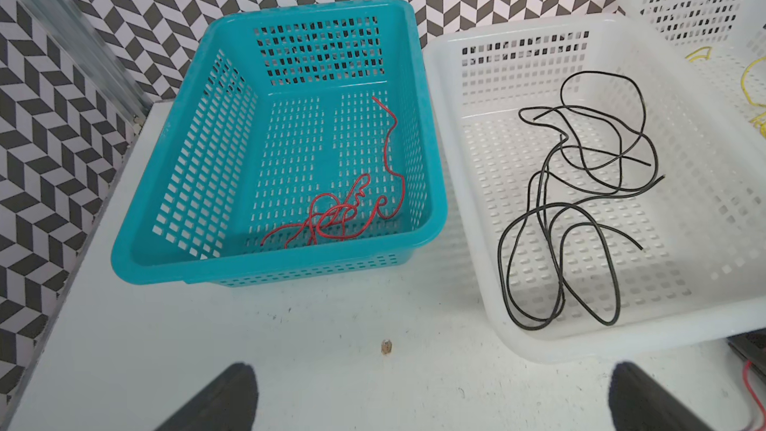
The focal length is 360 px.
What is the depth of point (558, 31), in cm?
45.5
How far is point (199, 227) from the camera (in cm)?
36.6
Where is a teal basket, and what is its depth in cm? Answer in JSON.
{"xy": [136, 248], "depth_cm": 28.7}
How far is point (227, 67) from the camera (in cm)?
47.1
